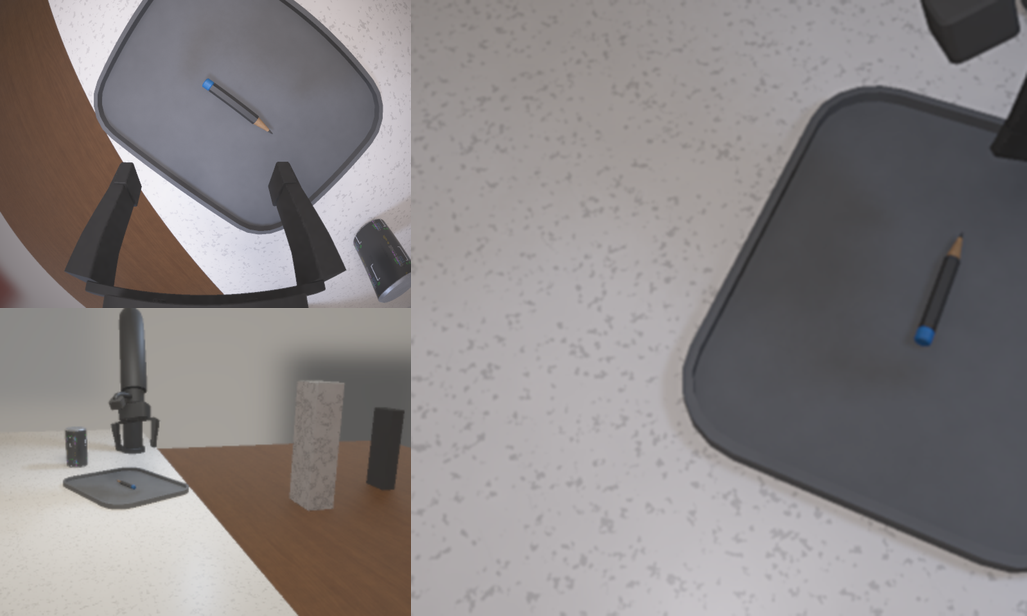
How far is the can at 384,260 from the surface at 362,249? ~4.8 centimeters
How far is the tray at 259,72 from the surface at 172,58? ~9.2 centimeters
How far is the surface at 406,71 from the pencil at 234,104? ~23.6 centimeters
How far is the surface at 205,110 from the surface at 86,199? ~166.3 centimeters
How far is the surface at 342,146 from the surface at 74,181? ~176.6 centimeters
